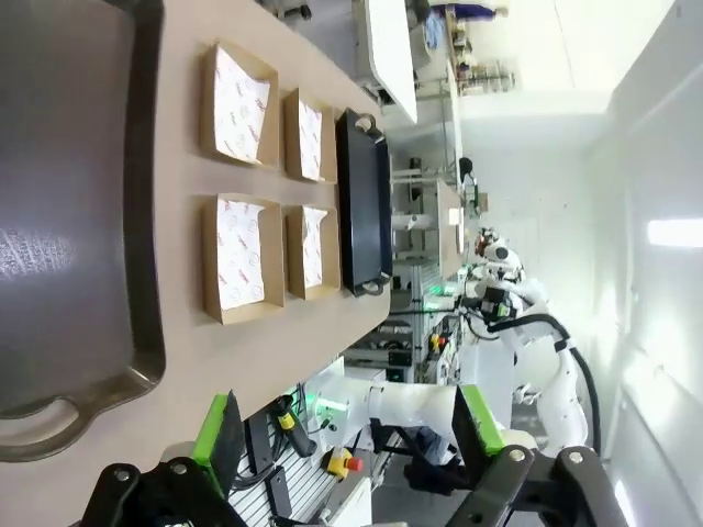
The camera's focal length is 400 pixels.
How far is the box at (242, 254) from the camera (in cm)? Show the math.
Actual span ≈ 15.5 cm
Opposite edges: (241, 194), (245, 320)
Span in the image = √((245 − 241)² + (320 − 194)²) = 126 px
Distance from the camera = focal length × actual span / span in the image = 400 × 15.5 / 126 = 49.2 cm
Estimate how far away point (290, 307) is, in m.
0.61
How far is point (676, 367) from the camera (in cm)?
217.7
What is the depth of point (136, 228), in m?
0.32
